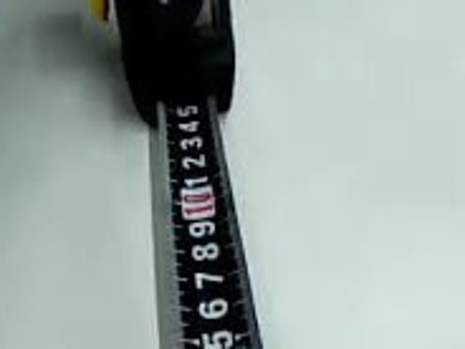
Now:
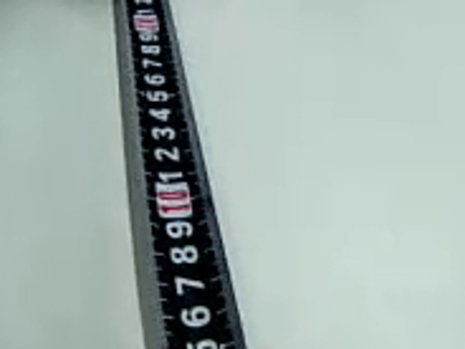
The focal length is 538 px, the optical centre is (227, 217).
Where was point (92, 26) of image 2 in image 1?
[124, 160]
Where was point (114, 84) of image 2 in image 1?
[150, 251]
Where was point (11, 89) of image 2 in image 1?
[23, 241]
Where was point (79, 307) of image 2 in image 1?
out of view
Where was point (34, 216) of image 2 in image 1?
out of view
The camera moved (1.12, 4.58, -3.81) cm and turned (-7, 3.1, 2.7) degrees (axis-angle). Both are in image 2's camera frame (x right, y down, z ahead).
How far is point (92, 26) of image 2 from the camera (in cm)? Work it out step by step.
In image 1: (124, 160)
Lens distortion: too large to triangulate
Depth ≈ 23.9 cm
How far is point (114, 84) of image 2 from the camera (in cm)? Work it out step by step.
In image 1: (150, 251)
Lens distortion: small
With the camera's turn undone = (150, 251) rotated by (7, -3.1, -2.7) degrees = (120, 190)
Disparity in y = 190 - 84 = 106 px
Pixels from centre = 190 - 217 = -27 px
Depth = (focal length * move down - pixels from centre * move ahead) / disparity = (538 * 4.58 - (-27) * (-3.81)) / 106 = (2464.04 - 102.87) / 106 = 2361.17 / 106 = 22.3 cm
